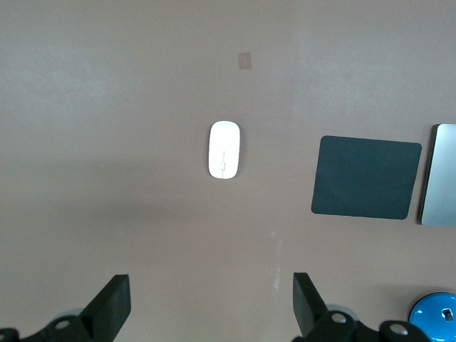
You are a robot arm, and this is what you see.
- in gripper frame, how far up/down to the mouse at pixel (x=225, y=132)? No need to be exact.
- up 0.11 metres
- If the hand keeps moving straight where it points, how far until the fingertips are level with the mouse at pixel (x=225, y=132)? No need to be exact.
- 0.37 metres
